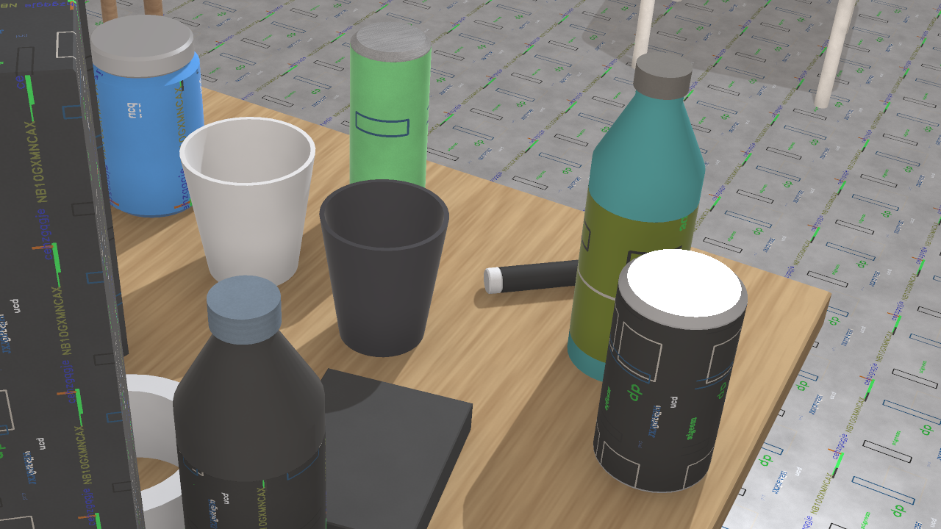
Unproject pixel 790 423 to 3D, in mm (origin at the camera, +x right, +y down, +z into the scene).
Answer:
(451, 224, 1813)

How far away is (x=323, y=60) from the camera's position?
263.2 centimetres

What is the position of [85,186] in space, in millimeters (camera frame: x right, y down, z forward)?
(-116, -24, 389)

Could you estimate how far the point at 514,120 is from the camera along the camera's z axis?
247.4 centimetres

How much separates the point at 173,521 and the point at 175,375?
15.2 cm

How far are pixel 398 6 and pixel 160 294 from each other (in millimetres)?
2128

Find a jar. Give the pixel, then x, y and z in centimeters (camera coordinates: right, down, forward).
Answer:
[146, 110], at (-21.0, -10.0, 83.5)

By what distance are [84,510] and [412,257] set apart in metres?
0.301

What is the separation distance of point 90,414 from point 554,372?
38.5 cm

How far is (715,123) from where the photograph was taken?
8.245 feet

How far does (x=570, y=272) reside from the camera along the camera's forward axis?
0.842 m

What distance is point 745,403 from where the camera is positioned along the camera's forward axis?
767 mm

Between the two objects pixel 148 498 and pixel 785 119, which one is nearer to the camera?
pixel 148 498

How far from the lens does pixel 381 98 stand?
83.5cm

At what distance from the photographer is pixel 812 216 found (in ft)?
7.408

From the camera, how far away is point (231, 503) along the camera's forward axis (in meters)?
0.551

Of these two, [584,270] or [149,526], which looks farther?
[584,270]

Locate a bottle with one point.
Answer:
(635, 198)

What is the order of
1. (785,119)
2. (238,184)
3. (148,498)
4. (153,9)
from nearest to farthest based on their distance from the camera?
1. (148,498)
2. (238,184)
3. (153,9)
4. (785,119)
